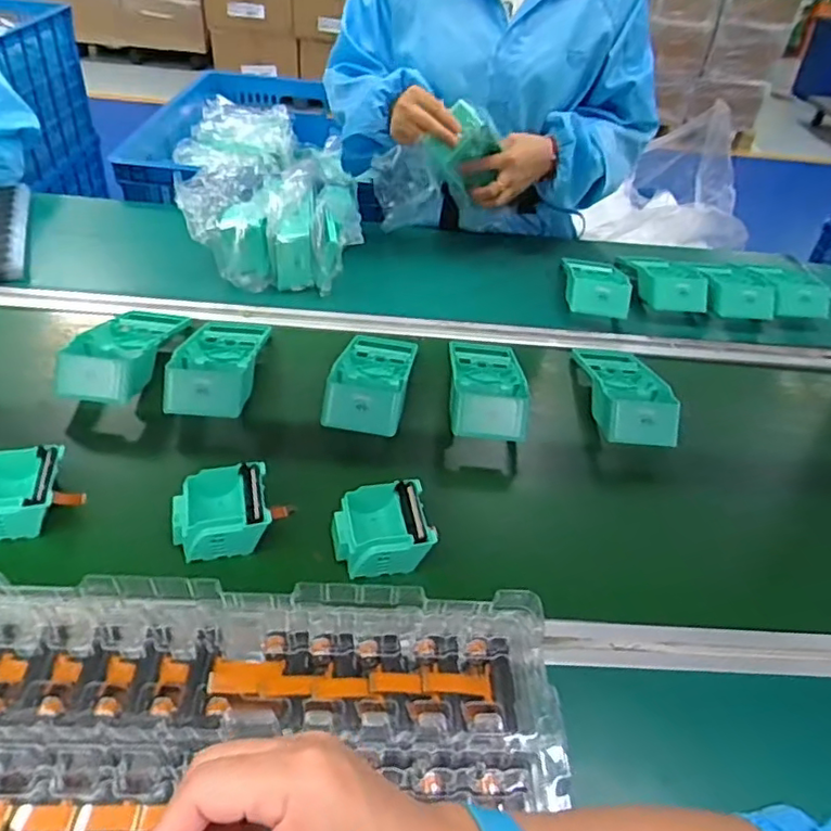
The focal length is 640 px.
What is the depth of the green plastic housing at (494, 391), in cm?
74.7
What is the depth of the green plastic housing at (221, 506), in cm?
56.3
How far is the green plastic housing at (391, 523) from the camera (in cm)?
56.2
